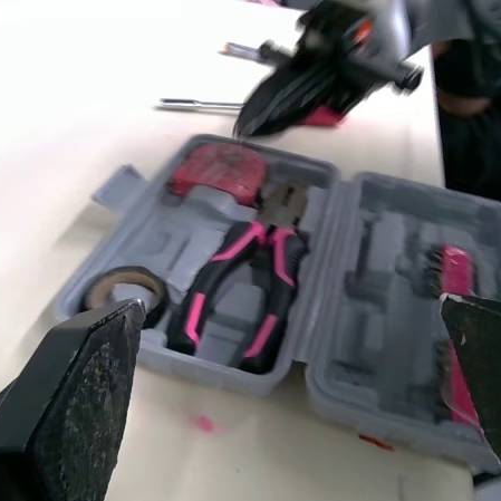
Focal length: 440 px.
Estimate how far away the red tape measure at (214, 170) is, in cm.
30.3
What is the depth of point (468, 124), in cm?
84.6
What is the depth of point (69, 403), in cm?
6.2
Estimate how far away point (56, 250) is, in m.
0.247
